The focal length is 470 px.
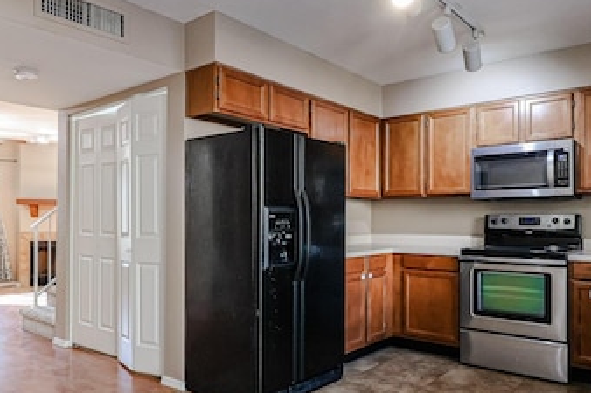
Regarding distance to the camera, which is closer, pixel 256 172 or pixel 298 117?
pixel 256 172

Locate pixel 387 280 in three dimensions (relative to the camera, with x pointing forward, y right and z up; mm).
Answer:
(4134, 840, -761)

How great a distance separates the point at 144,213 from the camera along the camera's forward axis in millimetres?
3656

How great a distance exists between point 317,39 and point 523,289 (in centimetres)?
243

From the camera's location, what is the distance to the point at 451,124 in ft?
13.6

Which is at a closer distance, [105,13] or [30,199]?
[105,13]

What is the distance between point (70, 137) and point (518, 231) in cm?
404

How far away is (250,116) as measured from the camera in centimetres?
336

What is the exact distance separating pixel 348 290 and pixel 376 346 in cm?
77

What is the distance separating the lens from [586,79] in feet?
11.4

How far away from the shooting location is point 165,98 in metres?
3.53

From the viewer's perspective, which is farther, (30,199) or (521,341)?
(30,199)

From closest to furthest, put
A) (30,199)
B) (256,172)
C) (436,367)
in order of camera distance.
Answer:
(256,172)
(436,367)
(30,199)

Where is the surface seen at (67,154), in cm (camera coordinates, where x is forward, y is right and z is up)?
(450, -204, 36)

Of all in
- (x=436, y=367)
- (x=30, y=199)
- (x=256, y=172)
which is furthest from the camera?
(x=30, y=199)

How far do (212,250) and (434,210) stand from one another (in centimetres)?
238

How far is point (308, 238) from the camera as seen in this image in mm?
3082

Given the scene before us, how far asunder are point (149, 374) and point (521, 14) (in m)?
3.65

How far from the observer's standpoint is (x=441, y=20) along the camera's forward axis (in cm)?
269

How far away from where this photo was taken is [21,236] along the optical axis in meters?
8.24

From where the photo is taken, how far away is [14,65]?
10.7 ft

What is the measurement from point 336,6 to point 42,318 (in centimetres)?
411

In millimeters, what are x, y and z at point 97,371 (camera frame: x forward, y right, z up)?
(3677, -1494, -1347)
